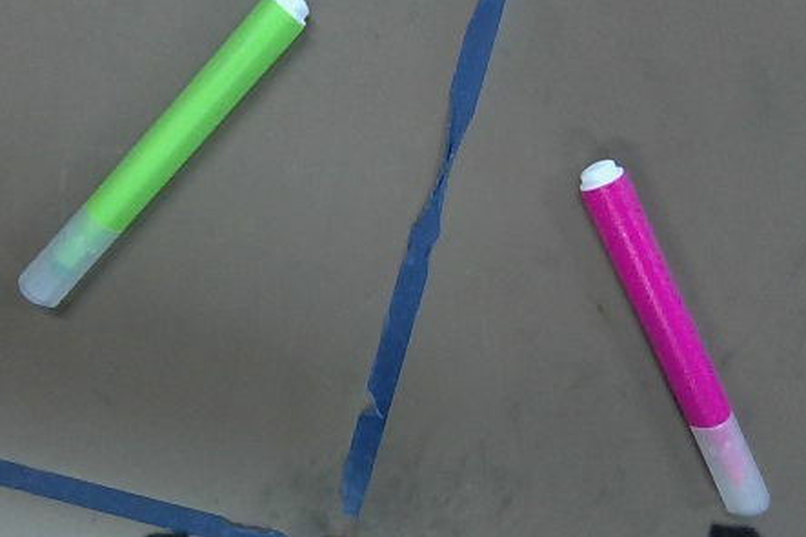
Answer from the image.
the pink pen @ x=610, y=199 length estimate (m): 0.135
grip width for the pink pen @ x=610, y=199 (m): 0.015
